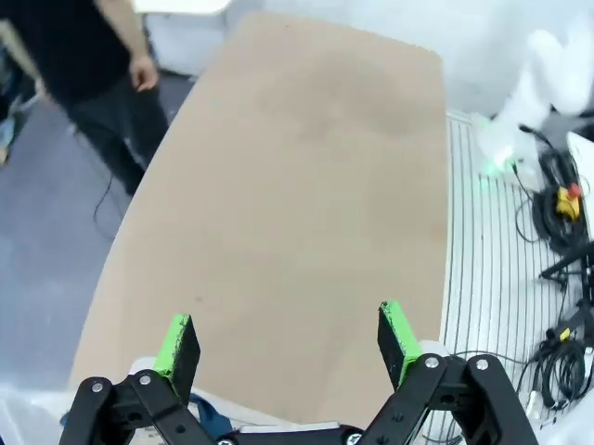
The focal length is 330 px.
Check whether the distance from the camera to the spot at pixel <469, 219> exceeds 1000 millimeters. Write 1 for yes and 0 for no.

0

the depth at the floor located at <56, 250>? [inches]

51.4 inches

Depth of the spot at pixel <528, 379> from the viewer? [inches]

23.1 inches

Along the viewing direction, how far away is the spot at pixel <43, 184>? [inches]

56.5 inches

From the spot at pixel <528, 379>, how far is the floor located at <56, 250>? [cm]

186.8 centimeters

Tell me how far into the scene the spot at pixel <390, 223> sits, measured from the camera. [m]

0.619 meters

